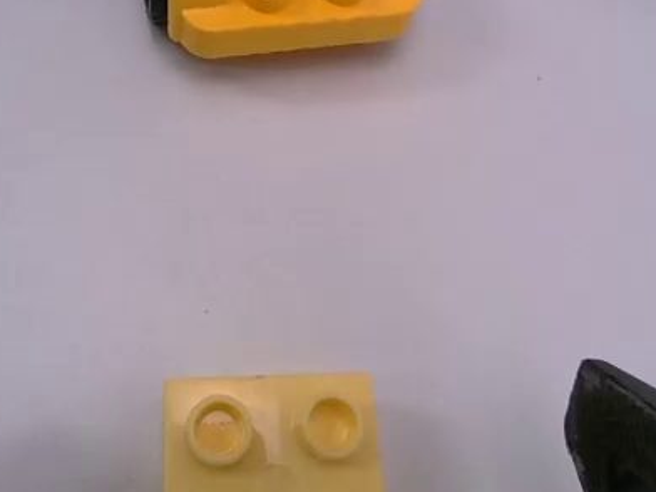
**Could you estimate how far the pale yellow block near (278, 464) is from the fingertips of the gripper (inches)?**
~0.4 inches

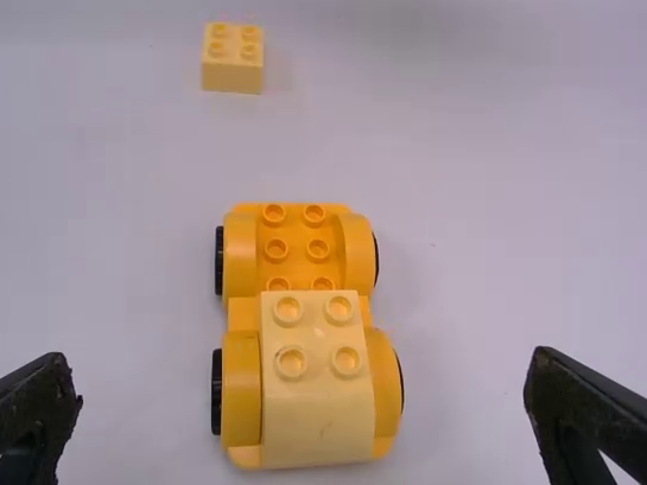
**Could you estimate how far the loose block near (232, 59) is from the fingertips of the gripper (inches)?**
~7.4 inches

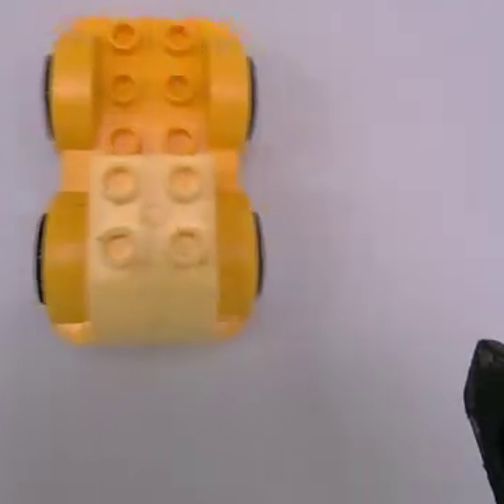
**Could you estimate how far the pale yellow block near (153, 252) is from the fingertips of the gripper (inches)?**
~1.7 inches

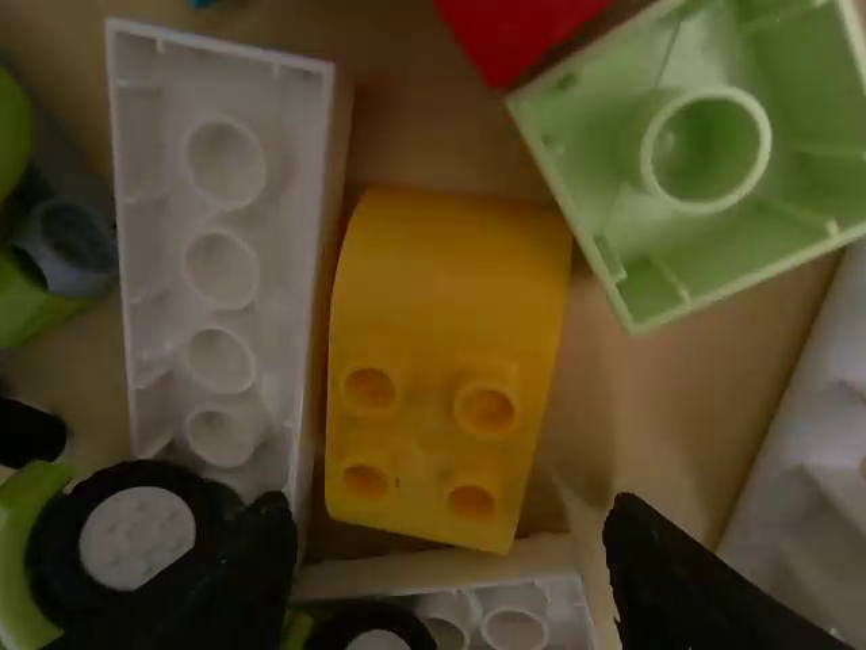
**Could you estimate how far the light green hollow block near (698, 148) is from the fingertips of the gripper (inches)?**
~2.8 inches

